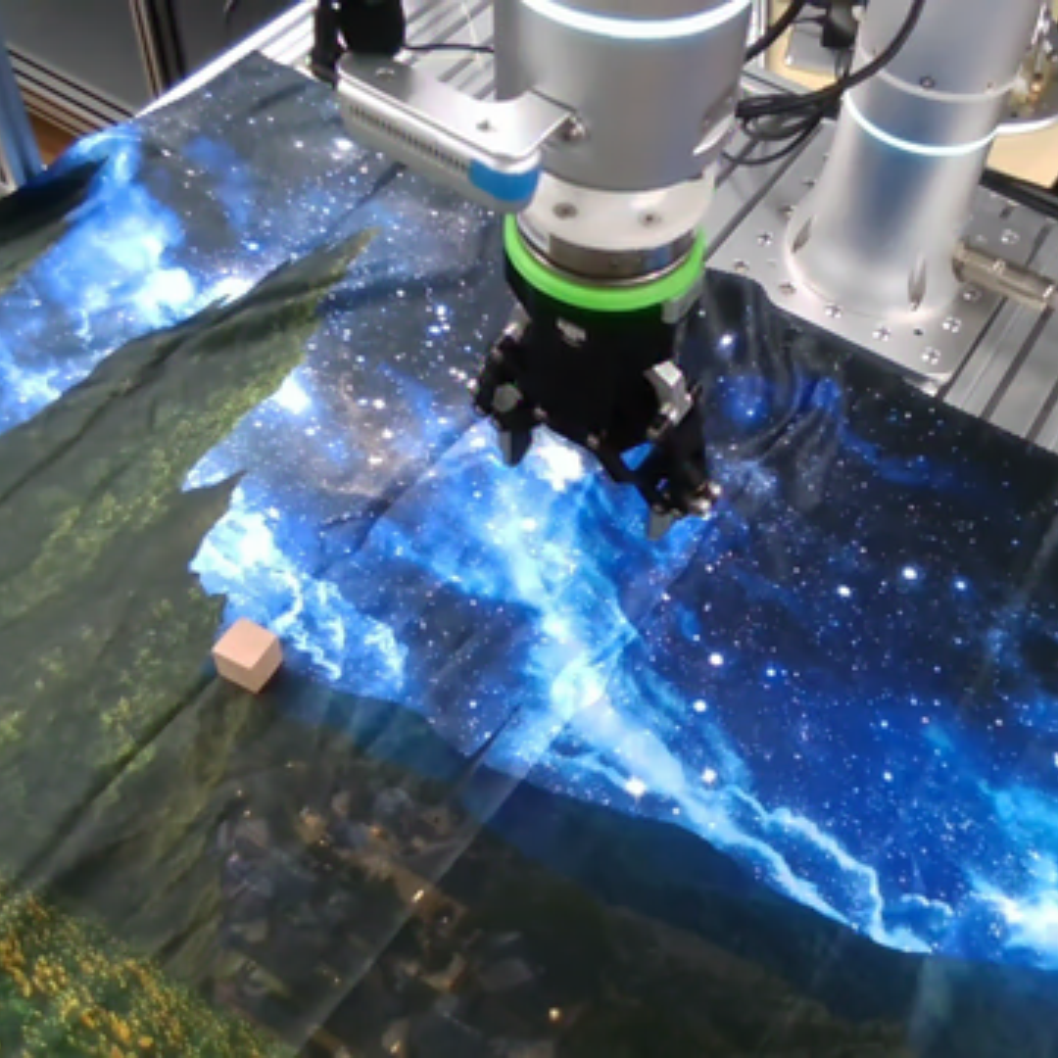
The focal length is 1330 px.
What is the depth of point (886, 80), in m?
0.991
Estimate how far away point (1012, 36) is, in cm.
95.1
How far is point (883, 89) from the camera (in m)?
0.997
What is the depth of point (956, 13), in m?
0.930
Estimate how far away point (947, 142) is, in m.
1.012
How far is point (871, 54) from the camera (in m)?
0.994
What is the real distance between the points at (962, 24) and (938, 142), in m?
0.097
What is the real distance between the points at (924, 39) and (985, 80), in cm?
5.8
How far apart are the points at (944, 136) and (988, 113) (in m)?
0.037
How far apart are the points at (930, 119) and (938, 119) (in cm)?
0.6
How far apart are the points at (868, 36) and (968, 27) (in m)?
0.087
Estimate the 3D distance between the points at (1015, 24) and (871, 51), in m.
0.107
